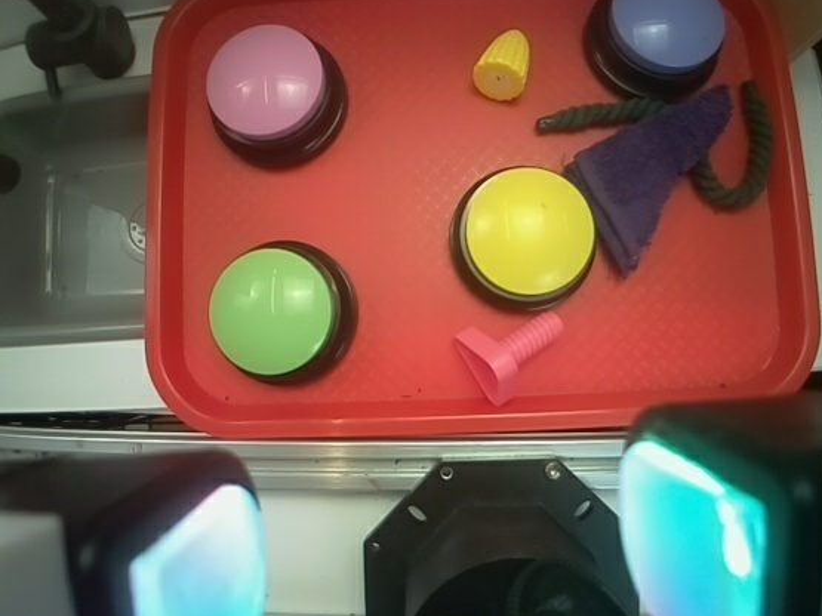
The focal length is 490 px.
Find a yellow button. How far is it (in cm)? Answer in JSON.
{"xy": [525, 236], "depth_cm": 27.2}
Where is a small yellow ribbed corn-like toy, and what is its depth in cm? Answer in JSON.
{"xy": [502, 67], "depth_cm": 28.7}
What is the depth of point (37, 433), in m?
0.291
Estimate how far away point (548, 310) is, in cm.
29.9
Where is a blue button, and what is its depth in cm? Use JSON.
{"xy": [662, 22], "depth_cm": 27.9}
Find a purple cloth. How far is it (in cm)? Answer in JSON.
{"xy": [647, 171], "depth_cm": 28.8}
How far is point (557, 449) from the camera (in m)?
0.289
